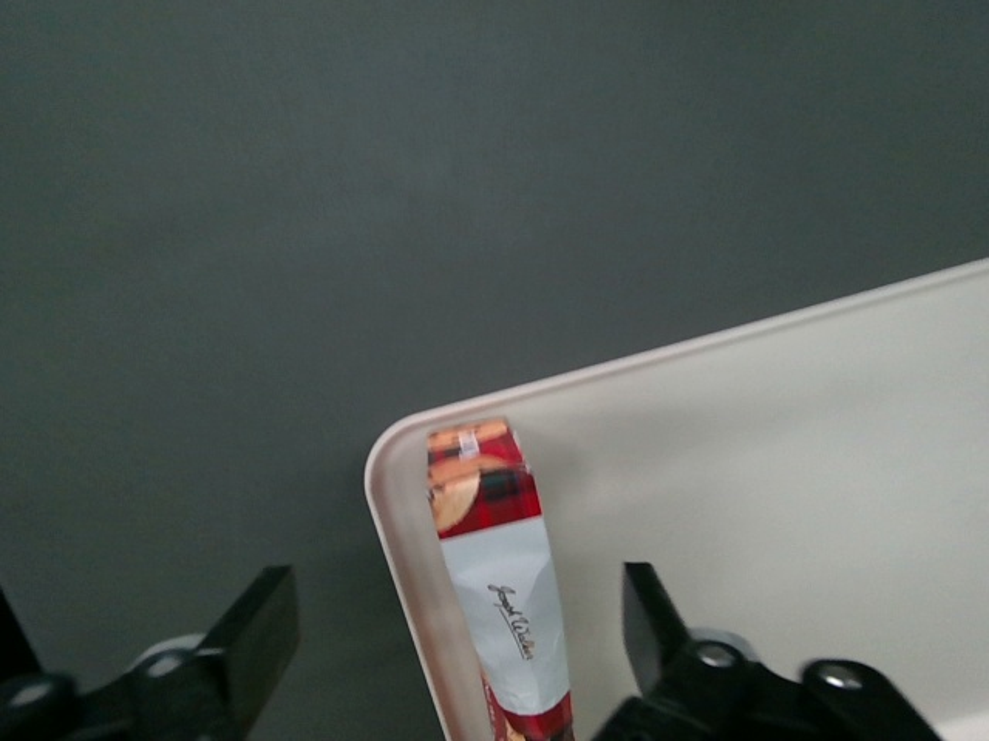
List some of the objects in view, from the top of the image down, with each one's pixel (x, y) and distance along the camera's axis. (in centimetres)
- white plastic tray: [802, 485], 29.4 cm
- red white snack packet: [486, 505], 20.6 cm

